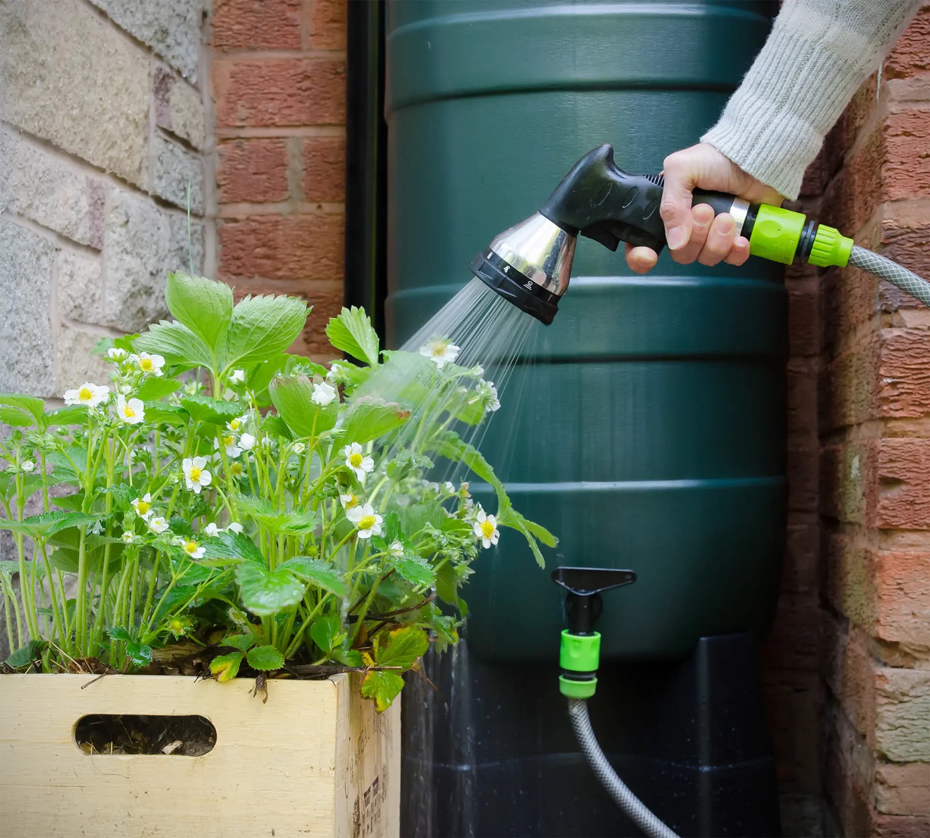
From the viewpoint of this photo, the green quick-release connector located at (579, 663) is 1.32 m away.
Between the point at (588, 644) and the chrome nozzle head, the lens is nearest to the chrome nozzle head.
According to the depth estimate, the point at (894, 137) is 1.31 m from the camera.
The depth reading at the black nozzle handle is 1.11 m.
